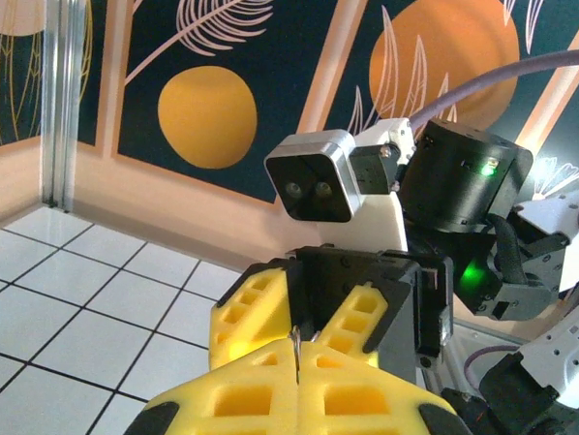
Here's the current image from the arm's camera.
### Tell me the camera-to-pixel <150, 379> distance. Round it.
Roughly 44 centimetres.

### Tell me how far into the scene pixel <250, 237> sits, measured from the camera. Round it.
Roughly 75 centimetres.

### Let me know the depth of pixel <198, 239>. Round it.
Roughly 76 centimetres.

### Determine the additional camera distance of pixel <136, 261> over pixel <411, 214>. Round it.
Roughly 38 centimetres.

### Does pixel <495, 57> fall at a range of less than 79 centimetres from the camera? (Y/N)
Y.

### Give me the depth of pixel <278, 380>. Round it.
Roughly 7 centimetres.

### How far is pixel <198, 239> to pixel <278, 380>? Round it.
Roughly 72 centimetres.

